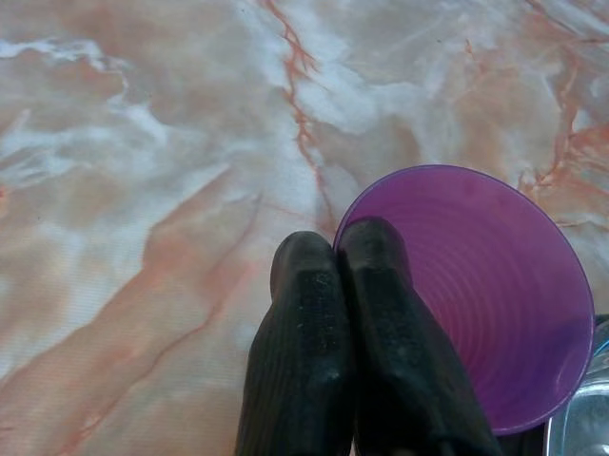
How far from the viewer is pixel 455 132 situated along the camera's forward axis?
0.249m

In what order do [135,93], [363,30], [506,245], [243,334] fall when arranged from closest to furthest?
[506,245] → [243,334] → [135,93] → [363,30]

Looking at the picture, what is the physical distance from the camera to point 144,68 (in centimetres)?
22.6

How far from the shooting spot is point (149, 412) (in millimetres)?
149

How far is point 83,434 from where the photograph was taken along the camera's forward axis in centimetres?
14.3

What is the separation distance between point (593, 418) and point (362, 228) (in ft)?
0.493

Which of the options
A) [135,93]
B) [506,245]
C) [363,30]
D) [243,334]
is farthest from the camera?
[363,30]

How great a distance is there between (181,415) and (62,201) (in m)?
0.112

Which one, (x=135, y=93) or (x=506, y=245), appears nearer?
(x=506, y=245)

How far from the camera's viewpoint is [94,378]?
151 millimetres

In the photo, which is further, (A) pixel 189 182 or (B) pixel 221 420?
(A) pixel 189 182

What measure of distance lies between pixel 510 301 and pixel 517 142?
0.171 m

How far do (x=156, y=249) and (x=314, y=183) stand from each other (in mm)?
87

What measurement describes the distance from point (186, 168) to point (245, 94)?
0.063 metres

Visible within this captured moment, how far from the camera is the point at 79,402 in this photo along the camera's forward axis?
147 mm

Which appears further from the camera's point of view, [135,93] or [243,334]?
[135,93]

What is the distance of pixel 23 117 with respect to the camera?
197mm

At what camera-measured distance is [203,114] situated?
21.8 centimetres

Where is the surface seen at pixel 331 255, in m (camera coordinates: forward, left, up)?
(0.090, -0.006, -0.006)

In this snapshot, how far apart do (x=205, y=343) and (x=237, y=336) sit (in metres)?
0.014

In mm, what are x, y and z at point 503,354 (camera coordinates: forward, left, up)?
(123, -64, -41)

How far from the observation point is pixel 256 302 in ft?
0.573

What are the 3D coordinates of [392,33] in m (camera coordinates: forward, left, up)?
(0.283, -0.064, 0.143)
